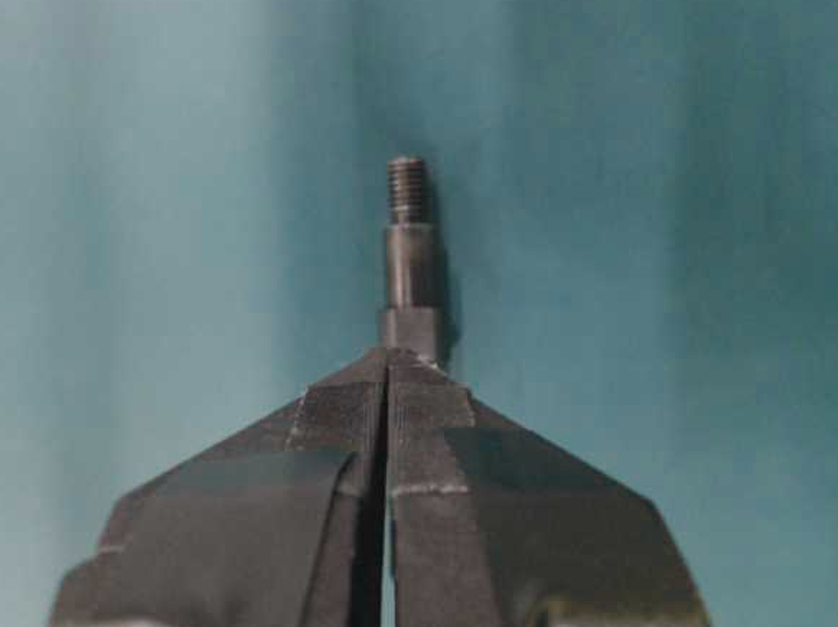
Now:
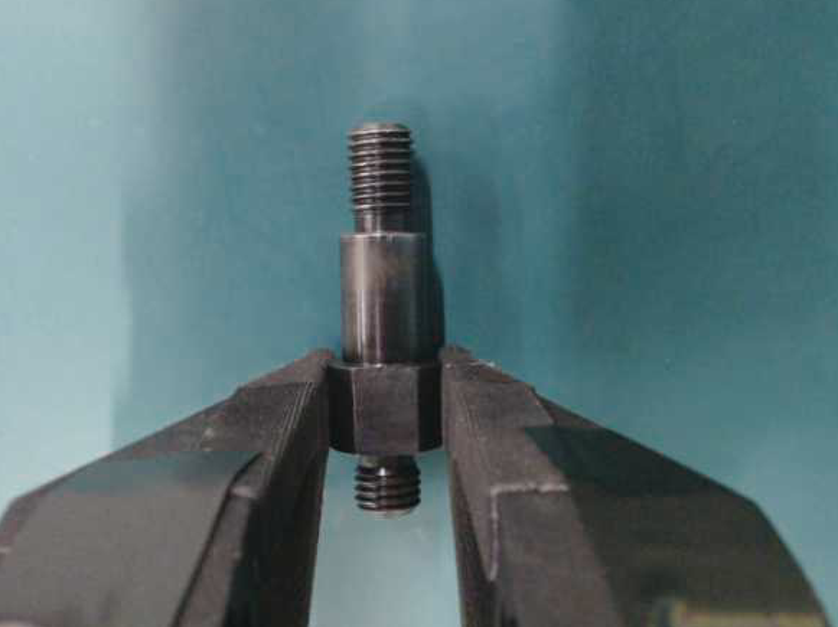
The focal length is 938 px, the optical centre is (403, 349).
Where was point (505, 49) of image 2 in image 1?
[486, 111]
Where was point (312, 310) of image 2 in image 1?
[365, 275]
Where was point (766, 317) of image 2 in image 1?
[657, 279]
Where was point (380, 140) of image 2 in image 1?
[406, 167]
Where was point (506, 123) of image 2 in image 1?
[488, 156]
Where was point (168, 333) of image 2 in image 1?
[274, 290]
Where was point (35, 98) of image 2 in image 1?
[196, 143]
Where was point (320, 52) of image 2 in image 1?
[372, 114]
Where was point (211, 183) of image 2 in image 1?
[303, 195]
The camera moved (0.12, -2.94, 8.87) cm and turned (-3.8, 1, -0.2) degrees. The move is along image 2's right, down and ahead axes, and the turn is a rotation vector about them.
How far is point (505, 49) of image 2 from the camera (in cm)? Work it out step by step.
In image 1: (486, 111)
Lens distortion: small
With the camera's turn undone = (486, 111) rotated by (3.8, -1, 0.2) degrees = (472, 44)
Shift in x = 472 − 505 = -33 px
Pixels from centre = 472 − 403 = 69 px
Depth = (focal length × move right − pixels from centre × move ahead) ÷ shift = (938 × 0.12 − 69 × 8.87) ÷ (-33) = (112.56 − 612.03) ÷ (-33) = -499.47 ÷ (-33) = 15.1 cm
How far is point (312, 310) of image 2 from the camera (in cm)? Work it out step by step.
In image 1: (365, 275)
Lens distortion: small
With the camera's turn undone = (365, 275) rotated by (3.8, -1, 0.2) degrees = (349, 212)
Shift in y = 212 − 310 = -98 px
Pixels from centre = 212 − 349 = -137 px
Depth = (focal length × move down − pixels from centre × move ahead) ÷ shift = (938 × (-2.94) − (-137) × 8.87) ÷ (-98) = (-2757.72 − (-1215.19)) ÷ (-98) = -1542.53 ÷ (-98) = 15.7 cm
